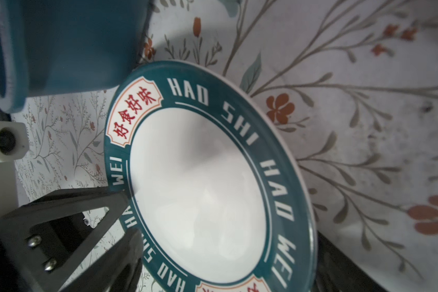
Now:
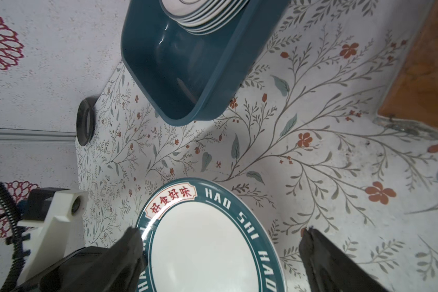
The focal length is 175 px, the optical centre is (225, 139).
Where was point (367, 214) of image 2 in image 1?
[407, 256]
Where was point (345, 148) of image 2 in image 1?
[366, 122]
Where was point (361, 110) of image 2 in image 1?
[417, 20]
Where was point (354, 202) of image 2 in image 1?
[381, 232]
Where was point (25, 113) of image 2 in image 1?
out of view
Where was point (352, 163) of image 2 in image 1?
[382, 156]
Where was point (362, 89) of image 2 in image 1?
out of view
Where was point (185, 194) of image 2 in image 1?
moved
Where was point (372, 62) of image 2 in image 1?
out of view
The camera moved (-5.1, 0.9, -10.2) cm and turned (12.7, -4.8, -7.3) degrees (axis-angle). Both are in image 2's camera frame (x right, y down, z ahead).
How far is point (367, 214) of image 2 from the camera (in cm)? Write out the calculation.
Match in image 1: (407, 256)
Lens distortion: small, but non-square pixels can throw off triangulation
Estimated depth ≈ 15.8 cm
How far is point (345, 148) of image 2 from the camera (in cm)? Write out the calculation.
Match in image 1: (366, 122)
Lens distortion: small
Corrected for the turn = (366, 122) rotated by (-12.7, 4.8, 7.3) degrees = (393, 182)
Disparity in x = 393 - 345 = 48 px
Pixels from centre = 393 - 225 = 168 px
Depth = (focal length × move right - pixels from centre × move ahead) / disparity = (175 × (-5.1) - 168 × (-10.2)) / 48 = (-892.5 - (-1713.6)) / 48 = 821.1 / 48 = 17.1 cm
